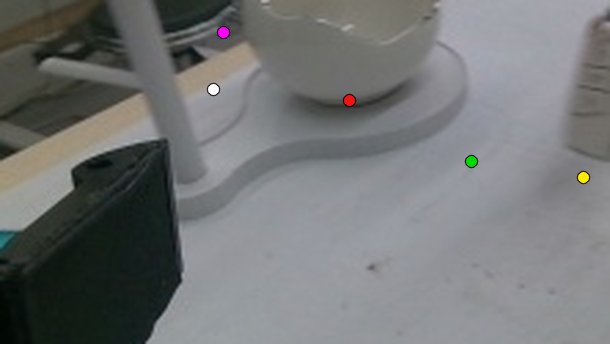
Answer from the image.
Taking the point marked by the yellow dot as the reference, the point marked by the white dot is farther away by 16.0 centimetres.
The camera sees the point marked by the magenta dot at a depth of 124.1 centimetres.
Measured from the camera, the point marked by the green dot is 36.5 centimetres away.
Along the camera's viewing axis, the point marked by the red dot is 39.9 centimetres out.
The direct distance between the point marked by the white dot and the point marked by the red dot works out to 14.3 centimetres.
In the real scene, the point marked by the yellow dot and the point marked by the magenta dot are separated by 100.6 centimetres, point to point.
